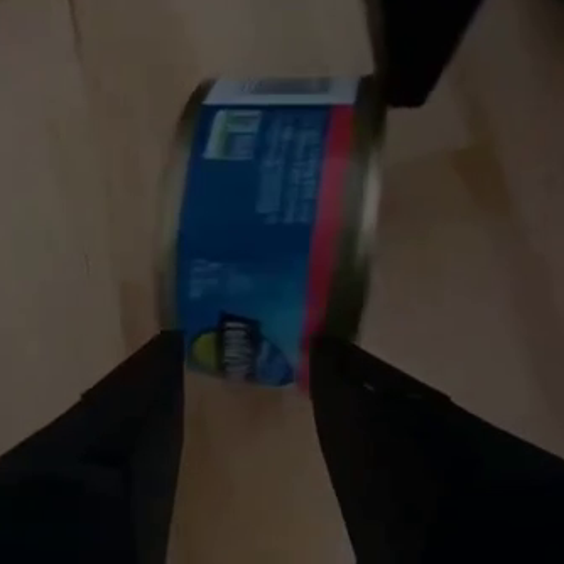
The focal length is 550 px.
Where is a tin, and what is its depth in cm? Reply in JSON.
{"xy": [274, 174], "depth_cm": 10.6}
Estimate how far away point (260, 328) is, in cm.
10.8
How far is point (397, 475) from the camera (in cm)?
7.1
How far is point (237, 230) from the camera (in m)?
0.106
